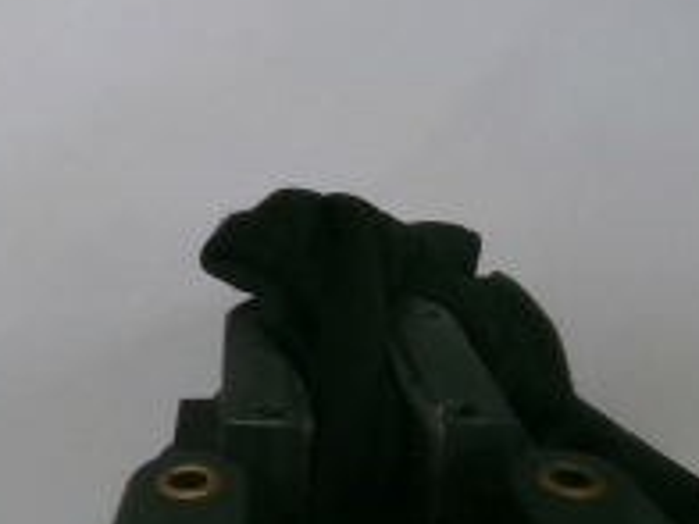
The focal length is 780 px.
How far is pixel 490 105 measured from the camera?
0.331m

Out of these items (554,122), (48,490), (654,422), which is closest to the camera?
(48,490)

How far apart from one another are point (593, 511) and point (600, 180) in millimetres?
263

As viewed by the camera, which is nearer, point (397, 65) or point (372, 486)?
point (372, 486)

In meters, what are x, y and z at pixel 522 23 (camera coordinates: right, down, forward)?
(0.076, -0.107, 0.368)

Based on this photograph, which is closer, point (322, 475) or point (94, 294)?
point (322, 475)

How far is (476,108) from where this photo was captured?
0.328 metres

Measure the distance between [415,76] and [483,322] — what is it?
228 mm

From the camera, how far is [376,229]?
127mm

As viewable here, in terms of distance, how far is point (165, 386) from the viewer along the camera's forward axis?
22.8 cm

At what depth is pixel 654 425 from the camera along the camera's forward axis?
0.253m

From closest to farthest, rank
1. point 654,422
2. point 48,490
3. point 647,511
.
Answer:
point 647,511 → point 48,490 → point 654,422

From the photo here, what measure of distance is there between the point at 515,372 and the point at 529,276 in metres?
0.169

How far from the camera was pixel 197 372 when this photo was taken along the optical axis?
0.233 meters

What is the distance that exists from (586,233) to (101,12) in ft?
0.708

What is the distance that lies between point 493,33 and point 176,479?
322 millimetres

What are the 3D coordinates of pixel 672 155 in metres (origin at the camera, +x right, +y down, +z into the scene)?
(0.127, -0.042, 0.331)

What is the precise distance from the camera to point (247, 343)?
0.101 meters

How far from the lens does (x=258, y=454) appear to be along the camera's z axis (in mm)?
81

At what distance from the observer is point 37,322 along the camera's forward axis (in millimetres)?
233

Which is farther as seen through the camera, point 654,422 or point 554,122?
point 554,122

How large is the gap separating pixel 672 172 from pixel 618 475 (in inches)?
10.85

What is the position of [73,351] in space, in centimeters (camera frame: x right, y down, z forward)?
(-8.6, 2.7, 22.9)
